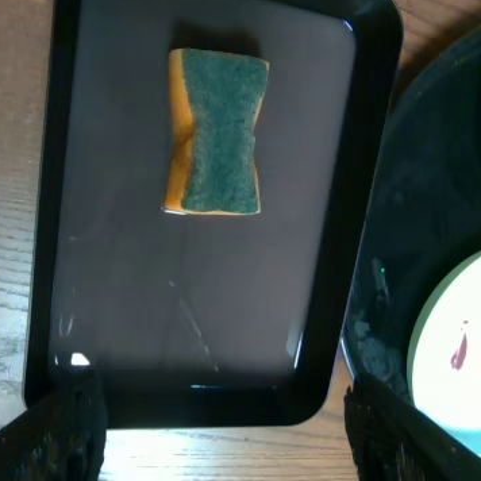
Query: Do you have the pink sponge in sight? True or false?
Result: False
Query: I need the length of the sponge. Answer 'missing' if you can't see it.
Result: 9.0 cm
